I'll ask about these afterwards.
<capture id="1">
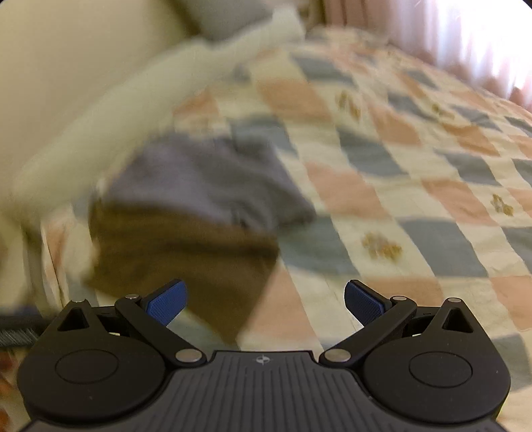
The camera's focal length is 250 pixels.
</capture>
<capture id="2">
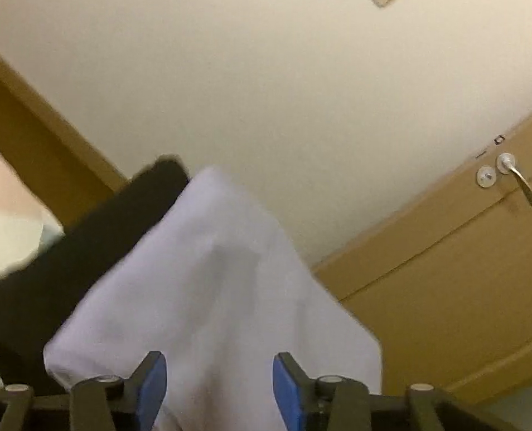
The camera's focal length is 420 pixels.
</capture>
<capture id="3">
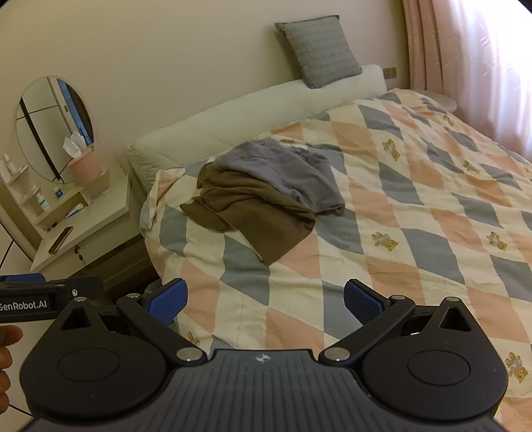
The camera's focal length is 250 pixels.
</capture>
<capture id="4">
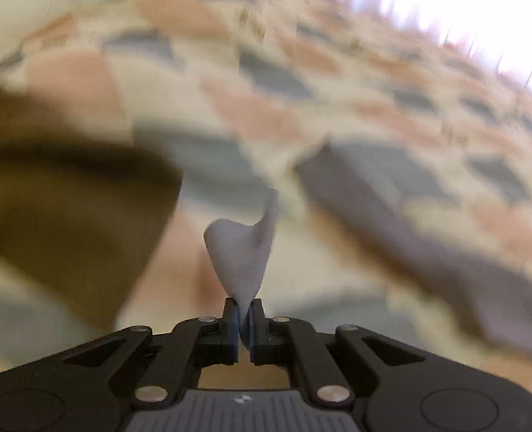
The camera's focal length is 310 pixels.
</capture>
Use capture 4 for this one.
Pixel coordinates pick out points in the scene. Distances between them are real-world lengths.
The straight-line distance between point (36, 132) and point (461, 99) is 83.8 centimetres.
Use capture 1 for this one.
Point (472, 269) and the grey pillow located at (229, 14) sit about 112.4 centimetres from each other.
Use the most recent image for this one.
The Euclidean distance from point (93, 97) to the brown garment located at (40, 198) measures 18.8 centimetres.
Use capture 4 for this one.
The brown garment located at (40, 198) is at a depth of 20.4 centimetres.
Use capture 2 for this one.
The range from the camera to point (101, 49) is 110.1 centimetres.
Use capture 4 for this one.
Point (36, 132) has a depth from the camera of 19.4 centimetres.
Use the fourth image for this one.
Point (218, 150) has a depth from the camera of 38.2 centimetres.
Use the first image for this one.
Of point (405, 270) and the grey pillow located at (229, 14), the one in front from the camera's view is point (405, 270).
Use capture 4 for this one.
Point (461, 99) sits 63.2 centimetres from the camera.
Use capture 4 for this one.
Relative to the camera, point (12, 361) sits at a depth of 18.0 centimetres.
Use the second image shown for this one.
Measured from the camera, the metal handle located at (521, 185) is 88.8 centimetres away.
